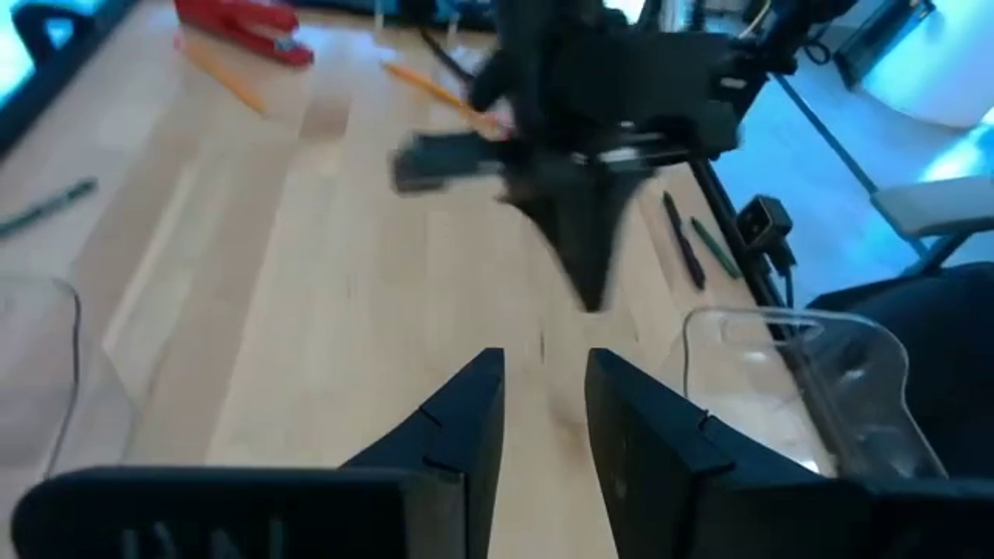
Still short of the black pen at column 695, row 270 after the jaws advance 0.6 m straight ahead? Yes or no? No
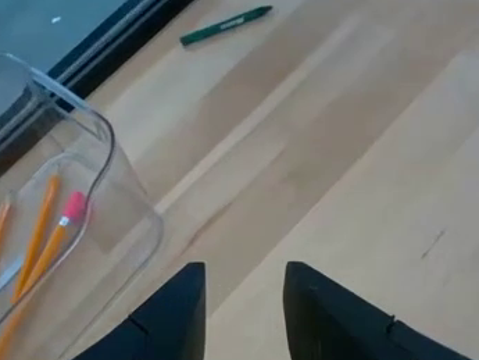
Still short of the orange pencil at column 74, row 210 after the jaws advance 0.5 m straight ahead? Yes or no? No
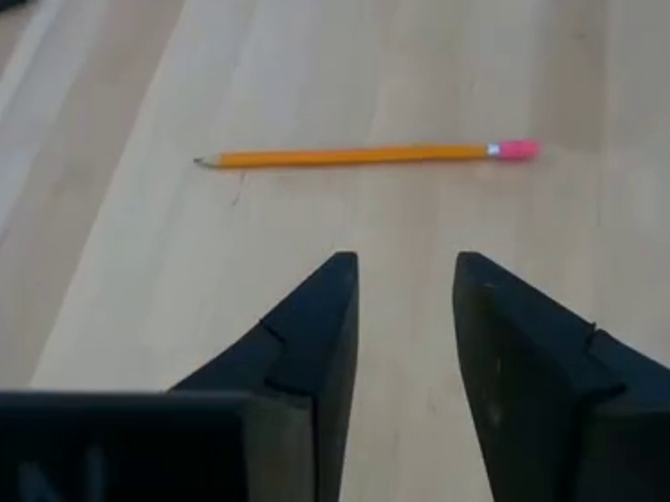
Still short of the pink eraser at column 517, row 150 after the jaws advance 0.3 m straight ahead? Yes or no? No
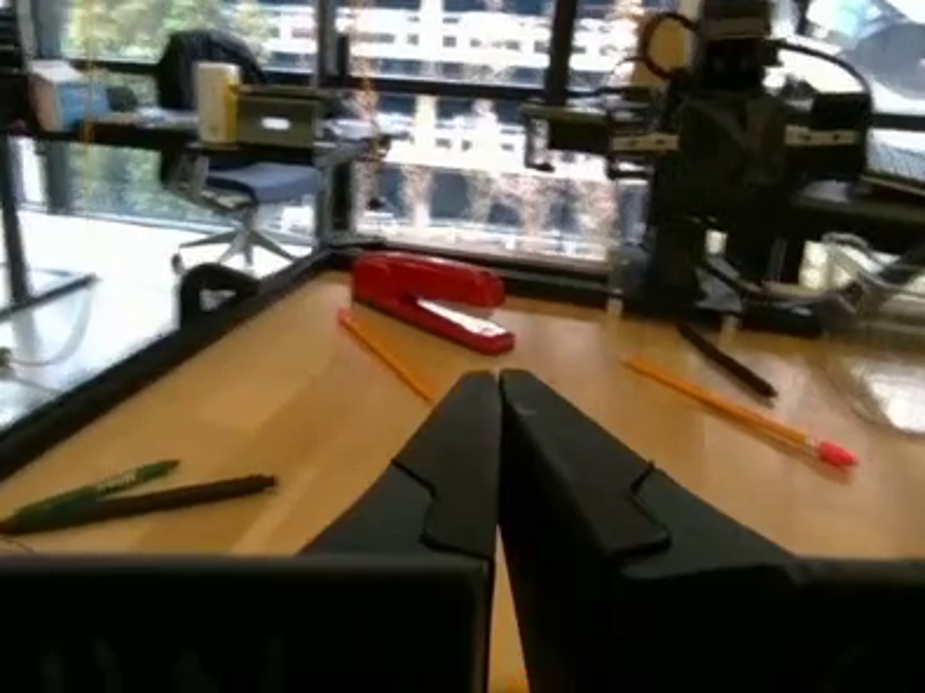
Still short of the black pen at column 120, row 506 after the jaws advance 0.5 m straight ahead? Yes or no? No
